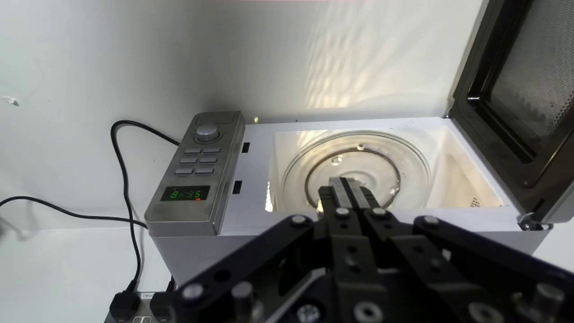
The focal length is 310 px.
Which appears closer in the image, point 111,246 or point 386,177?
point 386,177

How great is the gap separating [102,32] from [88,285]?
0.51 m

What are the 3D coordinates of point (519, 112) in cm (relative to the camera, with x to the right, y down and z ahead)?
(29.5, -6.0, 38.1)

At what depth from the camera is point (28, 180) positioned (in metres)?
0.66

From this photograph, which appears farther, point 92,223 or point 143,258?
point 92,223

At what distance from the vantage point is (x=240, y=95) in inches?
20.39

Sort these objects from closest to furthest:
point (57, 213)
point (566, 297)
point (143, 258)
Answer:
1. point (566, 297)
2. point (143, 258)
3. point (57, 213)

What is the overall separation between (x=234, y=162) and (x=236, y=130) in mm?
60

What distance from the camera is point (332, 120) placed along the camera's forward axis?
1.773ft

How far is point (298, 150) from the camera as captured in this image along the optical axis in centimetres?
52.9

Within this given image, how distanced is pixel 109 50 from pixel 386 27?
421 mm

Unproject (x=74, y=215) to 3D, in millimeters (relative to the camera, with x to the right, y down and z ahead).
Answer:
(-487, 128, 721)

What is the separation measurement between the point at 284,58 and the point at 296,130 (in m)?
0.12

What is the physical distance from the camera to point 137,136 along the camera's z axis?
57.6 cm

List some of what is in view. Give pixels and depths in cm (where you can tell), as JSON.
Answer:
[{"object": "glass turntable", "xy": [359, 157]}, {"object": "door", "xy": [515, 98], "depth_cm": 38.9}]

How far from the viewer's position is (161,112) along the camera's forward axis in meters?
0.54

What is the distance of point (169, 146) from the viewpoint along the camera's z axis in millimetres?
590

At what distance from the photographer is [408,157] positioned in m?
0.53
